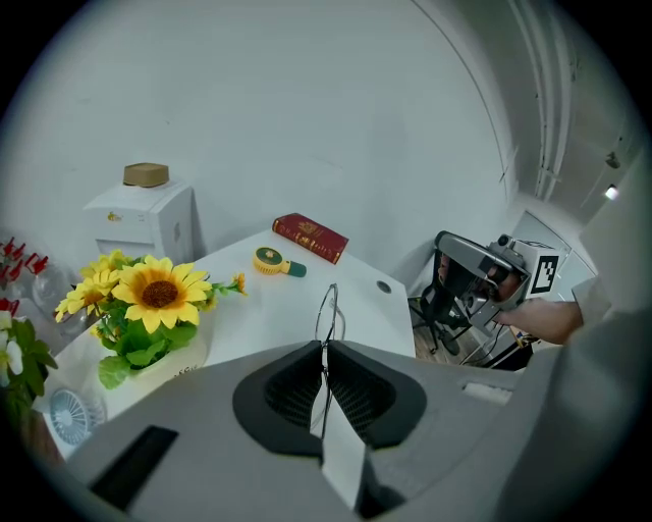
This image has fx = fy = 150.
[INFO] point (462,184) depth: 98.6cm
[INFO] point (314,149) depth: 57.1cm
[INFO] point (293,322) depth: 31.0cm
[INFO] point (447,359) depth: 150.4cm
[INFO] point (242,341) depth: 23.6cm
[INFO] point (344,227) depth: 88.9cm
